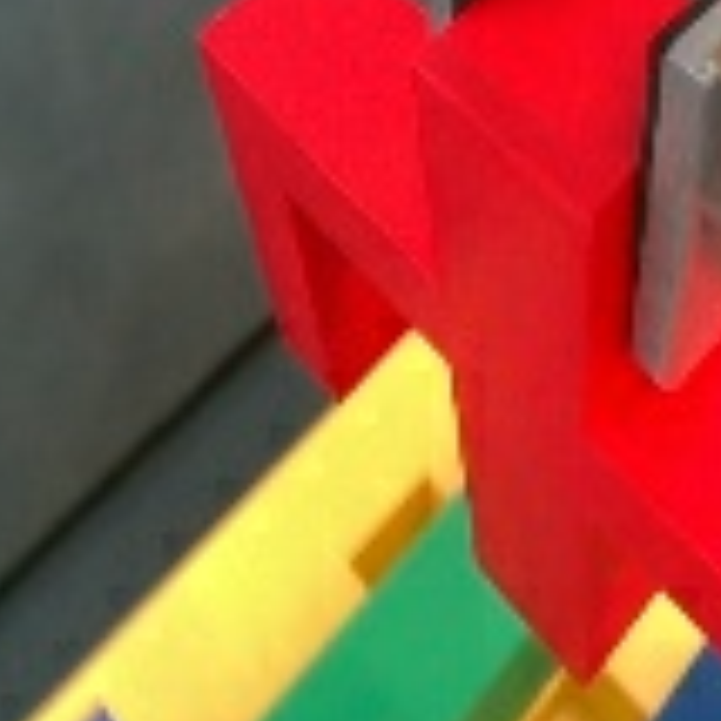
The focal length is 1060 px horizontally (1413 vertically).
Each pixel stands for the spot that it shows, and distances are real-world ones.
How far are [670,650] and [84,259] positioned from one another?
0.235m

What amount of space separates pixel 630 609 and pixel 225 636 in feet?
0.480

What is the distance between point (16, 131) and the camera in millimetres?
393

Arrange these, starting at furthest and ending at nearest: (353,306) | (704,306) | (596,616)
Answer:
1. (353,306)
2. (596,616)
3. (704,306)

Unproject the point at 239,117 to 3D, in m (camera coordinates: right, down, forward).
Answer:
(-0.022, -0.034, 0.204)

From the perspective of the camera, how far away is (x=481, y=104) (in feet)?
0.436

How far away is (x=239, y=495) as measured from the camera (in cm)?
40.3

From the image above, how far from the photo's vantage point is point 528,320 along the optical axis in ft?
0.474

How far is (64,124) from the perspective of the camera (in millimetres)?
399

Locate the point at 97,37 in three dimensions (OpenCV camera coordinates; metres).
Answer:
(-0.093, -0.087, 0.404)

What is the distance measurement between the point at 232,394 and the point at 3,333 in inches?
3.29

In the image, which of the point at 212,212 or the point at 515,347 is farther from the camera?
the point at 212,212

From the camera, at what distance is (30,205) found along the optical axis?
0.395 metres

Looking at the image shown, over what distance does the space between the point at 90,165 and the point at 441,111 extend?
286mm

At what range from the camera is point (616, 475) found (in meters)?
0.147

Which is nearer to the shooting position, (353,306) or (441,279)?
(441,279)

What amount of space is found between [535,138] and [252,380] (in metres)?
0.307

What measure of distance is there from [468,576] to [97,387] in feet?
0.587

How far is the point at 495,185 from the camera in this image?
135 mm

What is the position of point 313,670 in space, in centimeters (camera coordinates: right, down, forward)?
(-1.1, 6.0, 27.3)

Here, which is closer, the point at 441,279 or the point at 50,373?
the point at 441,279

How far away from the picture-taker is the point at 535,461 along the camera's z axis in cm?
16.6

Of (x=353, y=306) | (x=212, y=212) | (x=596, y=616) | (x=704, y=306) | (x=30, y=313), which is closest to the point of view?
(x=704, y=306)
